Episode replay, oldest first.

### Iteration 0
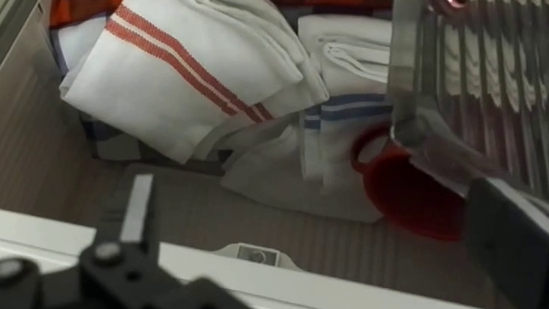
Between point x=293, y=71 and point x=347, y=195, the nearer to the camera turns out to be point x=293, y=71.
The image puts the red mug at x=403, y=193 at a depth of 428 millimetres.
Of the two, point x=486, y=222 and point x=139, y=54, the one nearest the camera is point x=486, y=222.

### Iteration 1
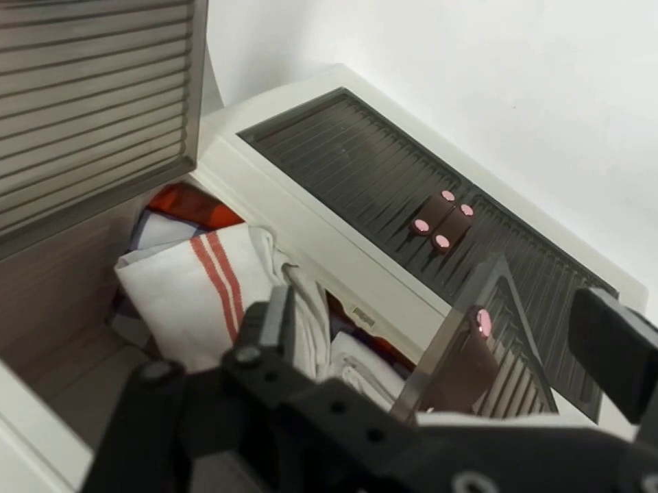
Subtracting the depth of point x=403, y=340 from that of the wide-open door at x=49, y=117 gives -99 millimetres.
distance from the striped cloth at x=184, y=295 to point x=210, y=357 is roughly 75 millimetres
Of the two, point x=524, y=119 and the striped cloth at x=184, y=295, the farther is point x=524, y=119.
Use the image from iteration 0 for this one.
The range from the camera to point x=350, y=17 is 402 millimetres.
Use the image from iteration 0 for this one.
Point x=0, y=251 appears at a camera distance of 262 millimetres.

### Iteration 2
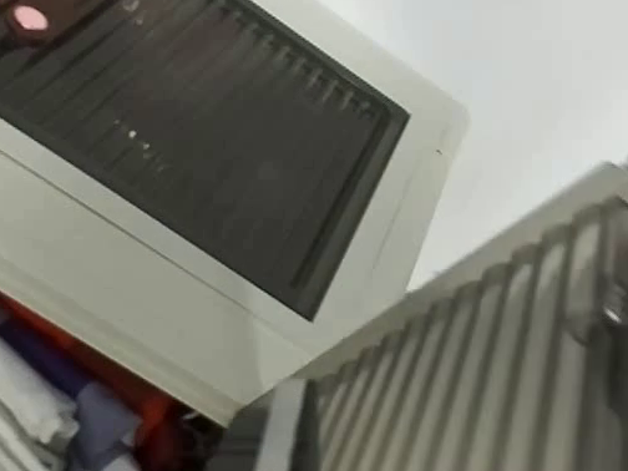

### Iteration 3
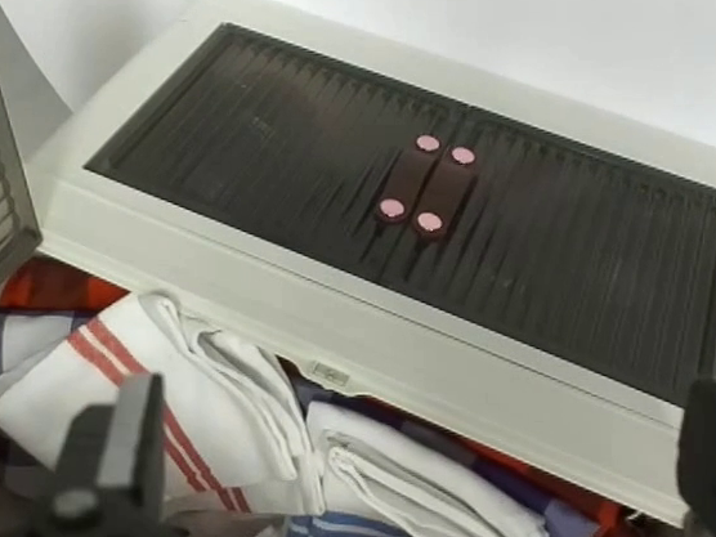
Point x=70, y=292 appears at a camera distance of 575 millimetres.
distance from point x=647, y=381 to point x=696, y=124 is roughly 240 millimetres

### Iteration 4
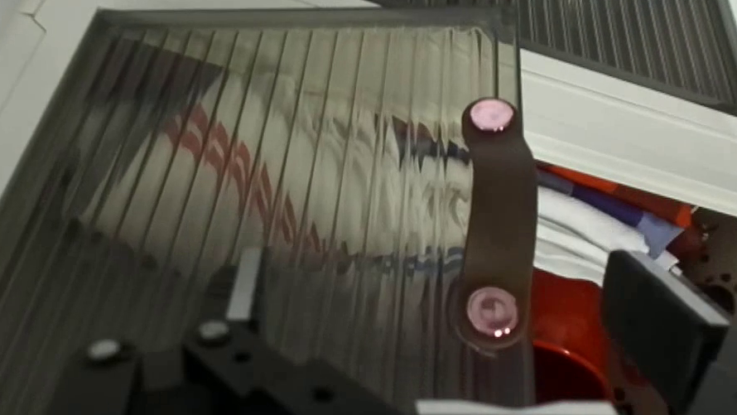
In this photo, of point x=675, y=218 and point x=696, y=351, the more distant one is point x=675, y=218.

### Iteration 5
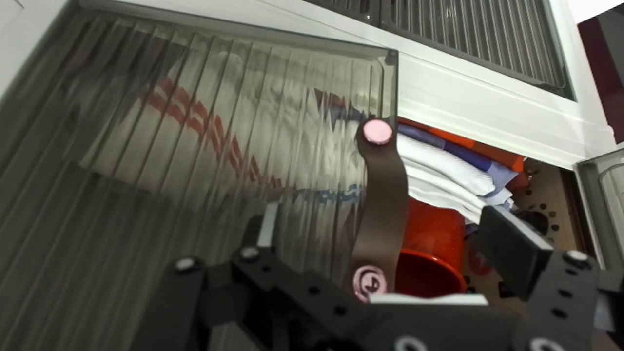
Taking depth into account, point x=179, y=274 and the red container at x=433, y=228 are 245 millimetres apart.
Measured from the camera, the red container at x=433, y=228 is 303 millimetres away.
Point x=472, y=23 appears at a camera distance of 319 millimetres.
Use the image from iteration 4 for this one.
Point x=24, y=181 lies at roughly 235 millimetres from the camera.
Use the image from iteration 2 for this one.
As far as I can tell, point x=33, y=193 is 377 millimetres from the camera.
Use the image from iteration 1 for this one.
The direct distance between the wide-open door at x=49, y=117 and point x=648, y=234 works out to 574 millimetres.
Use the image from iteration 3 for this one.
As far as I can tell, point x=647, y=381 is 531 millimetres from the camera.
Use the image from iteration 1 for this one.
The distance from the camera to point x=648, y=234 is 547 millimetres.
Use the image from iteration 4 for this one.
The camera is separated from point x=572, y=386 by 374 millimetres.
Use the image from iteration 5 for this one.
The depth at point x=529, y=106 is 289 millimetres.
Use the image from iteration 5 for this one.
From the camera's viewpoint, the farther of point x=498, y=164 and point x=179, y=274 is point x=498, y=164.
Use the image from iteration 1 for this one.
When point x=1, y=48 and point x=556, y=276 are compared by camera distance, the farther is point x=556, y=276.
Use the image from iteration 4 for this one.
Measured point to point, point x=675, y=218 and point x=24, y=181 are 347 millimetres apart.
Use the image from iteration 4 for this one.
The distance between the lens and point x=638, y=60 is 389 millimetres.
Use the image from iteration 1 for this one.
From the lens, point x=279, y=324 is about 131 millimetres away.
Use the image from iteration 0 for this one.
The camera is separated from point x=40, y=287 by 102 millimetres.
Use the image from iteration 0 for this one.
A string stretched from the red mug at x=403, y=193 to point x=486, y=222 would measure 274 millimetres.
